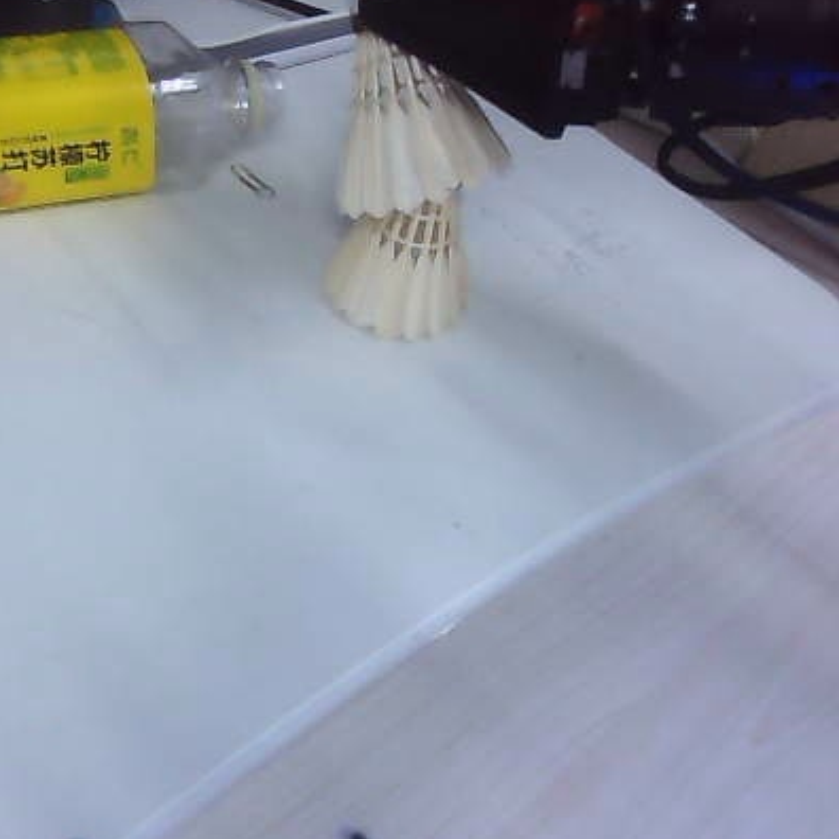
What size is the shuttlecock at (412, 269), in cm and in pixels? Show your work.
Real size: about 5.6 cm
Edge pixels: (327, 281), (464, 263)
Size in the image = sqrt((464 - 327)^2 + (281 - 263)^2) = 138 px
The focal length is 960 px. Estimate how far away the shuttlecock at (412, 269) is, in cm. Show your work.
Distance from the camera = focal length * real size / size in the image = 960 * 5.6 / 138 = 39.0 cm
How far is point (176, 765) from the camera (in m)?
0.271
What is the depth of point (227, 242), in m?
0.416
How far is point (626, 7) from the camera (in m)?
0.280
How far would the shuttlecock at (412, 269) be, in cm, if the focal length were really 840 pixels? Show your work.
Distance from the camera = focal length * real size / size in the image = 840 * 5.6 / 138 = 34.1 cm
